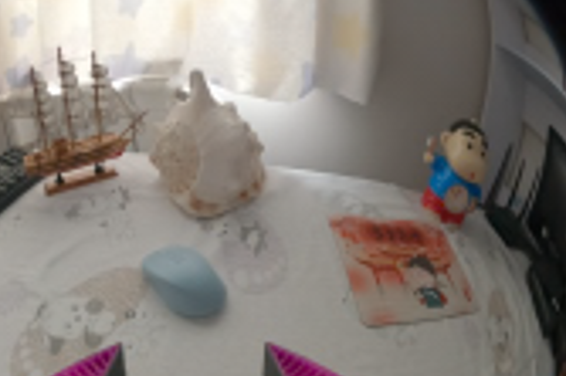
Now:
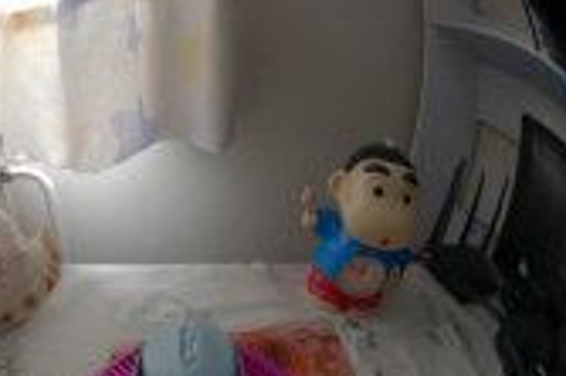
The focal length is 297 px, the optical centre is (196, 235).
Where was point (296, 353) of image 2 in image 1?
[426, 237]
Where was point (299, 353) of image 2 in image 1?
[428, 237]
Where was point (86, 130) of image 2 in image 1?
[285, 69]
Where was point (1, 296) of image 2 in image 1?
[248, 175]
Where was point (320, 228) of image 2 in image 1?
[434, 164]
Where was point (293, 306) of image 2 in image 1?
[418, 212]
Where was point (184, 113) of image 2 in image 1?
[339, 71]
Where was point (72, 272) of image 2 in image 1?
[273, 171]
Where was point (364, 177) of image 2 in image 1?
[461, 137]
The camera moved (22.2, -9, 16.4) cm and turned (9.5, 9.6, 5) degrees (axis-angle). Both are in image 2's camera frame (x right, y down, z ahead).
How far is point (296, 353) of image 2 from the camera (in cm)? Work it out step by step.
In image 1: (426, 237)
Lens distortion: too large to triangulate
Depth: about 30.1 cm
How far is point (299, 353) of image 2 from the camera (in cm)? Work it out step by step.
In image 1: (428, 237)
Lens distortion: too large to triangulate
Depth: about 30.1 cm
